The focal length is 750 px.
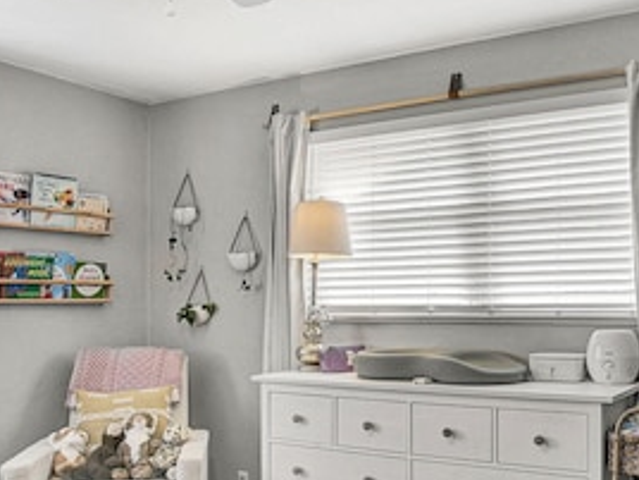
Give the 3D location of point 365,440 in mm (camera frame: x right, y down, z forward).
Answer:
(192, 819, 2982)

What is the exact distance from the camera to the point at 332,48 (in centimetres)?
359

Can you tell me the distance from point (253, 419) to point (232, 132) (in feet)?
5.10

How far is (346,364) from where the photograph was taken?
3.44m

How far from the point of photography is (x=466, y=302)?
330 cm

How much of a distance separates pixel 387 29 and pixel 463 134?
552 millimetres

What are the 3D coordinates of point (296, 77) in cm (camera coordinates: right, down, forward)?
(-9, -82, 401)

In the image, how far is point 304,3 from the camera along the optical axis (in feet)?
10.1

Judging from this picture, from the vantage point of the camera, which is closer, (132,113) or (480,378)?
(480,378)

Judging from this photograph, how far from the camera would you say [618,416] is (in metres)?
2.54

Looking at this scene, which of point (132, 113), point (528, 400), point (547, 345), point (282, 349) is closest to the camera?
point (528, 400)

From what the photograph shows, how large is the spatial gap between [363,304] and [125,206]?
162 centimetres

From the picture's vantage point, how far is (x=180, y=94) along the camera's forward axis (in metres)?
4.46

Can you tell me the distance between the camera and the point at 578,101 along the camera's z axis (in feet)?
9.87

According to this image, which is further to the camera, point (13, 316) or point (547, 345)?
point (13, 316)

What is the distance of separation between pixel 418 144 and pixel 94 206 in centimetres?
181

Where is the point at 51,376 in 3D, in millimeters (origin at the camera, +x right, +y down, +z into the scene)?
(-1361, 719, 4057)

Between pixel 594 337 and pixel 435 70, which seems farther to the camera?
pixel 435 70

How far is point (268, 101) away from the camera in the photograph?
4.11 metres

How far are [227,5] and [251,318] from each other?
163 centimetres

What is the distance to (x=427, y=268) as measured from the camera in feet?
11.3

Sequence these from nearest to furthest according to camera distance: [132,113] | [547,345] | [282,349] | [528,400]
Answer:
1. [528,400]
2. [547,345]
3. [282,349]
4. [132,113]

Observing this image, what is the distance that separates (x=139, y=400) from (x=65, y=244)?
3.18 feet
